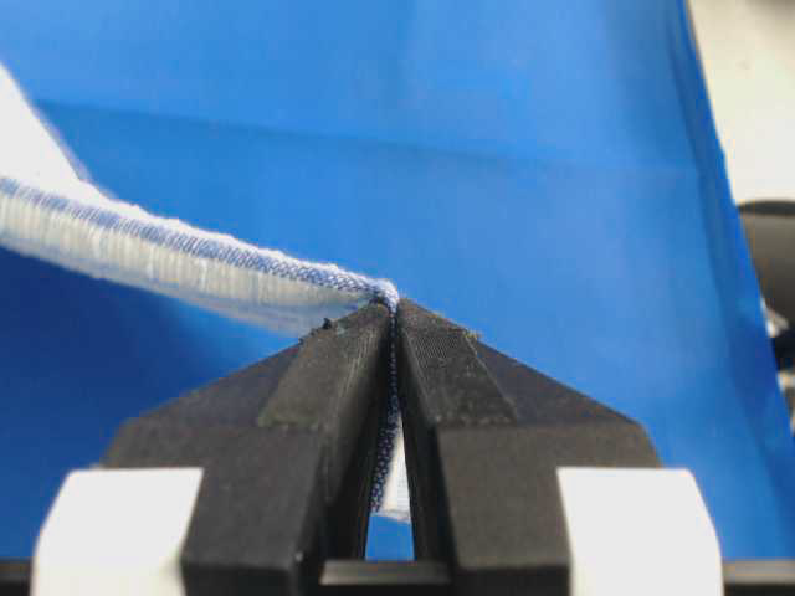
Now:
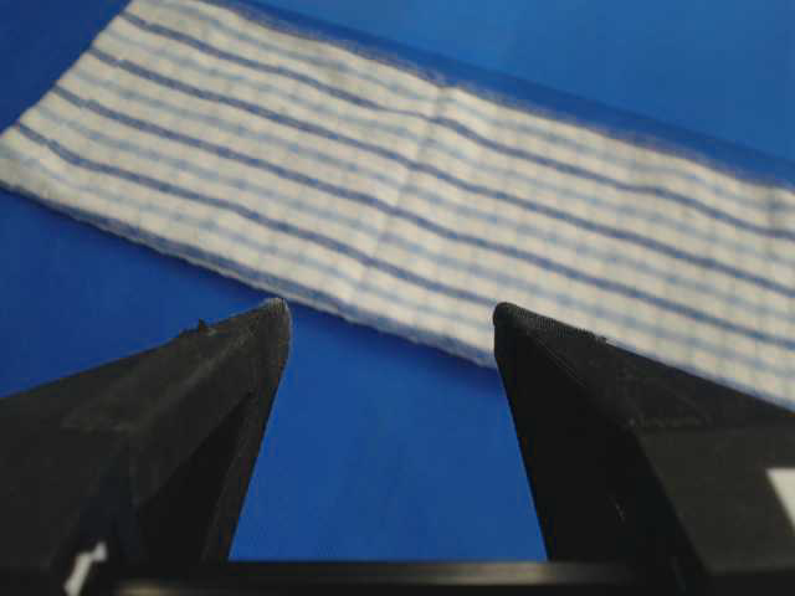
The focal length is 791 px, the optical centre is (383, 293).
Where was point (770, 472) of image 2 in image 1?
on the gripper
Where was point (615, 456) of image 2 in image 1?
on the gripper
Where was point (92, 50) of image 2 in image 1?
out of view
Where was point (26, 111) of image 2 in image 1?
out of view
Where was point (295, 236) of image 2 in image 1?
out of view
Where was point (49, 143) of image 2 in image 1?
out of view
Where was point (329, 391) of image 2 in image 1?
out of view
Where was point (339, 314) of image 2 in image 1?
out of view
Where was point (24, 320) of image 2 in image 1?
out of view
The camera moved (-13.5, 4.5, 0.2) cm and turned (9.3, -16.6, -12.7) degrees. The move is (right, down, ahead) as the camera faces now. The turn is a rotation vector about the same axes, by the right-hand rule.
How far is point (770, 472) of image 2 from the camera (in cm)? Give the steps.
In image 1: it moves with the camera, so can't triangulate
Depth ~ 8.7 cm
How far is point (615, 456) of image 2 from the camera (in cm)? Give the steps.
In image 1: it moves with the camera, so can't triangulate
Depth ~ 9.6 cm
